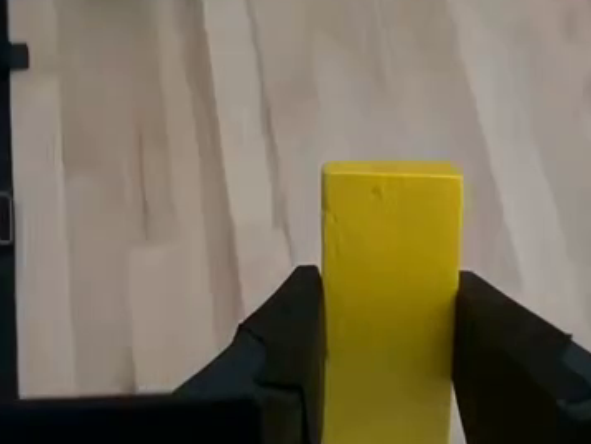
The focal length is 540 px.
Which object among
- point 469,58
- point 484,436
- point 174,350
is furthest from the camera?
point 469,58

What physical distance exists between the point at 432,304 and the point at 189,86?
1.460ft

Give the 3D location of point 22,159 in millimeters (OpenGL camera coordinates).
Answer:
(-239, 55, -491)

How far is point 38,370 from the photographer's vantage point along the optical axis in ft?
1.48

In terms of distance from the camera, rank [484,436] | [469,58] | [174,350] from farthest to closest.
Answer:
[469,58] → [174,350] → [484,436]

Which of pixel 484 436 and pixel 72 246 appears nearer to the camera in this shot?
pixel 484 436

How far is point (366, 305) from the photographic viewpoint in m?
0.09

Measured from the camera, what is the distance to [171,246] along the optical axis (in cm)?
46.6

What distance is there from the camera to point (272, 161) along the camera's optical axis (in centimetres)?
47.7

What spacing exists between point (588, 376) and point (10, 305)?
483 mm

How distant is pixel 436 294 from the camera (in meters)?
0.09

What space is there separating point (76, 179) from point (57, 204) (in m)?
0.03

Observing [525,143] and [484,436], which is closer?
[484,436]

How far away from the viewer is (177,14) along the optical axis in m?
0.51

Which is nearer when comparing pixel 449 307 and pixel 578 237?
pixel 449 307

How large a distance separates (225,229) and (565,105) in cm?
33.1

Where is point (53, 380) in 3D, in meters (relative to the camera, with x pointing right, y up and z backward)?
(-0.190, -0.125, -0.448)

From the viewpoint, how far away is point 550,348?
6.9cm

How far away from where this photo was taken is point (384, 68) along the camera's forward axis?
49.0cm

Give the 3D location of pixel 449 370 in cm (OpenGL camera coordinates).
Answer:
(2.7, -2.6, -9.3)

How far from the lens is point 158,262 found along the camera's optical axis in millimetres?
463

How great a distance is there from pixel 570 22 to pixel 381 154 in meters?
0.23

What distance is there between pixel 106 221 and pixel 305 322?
42.7cm
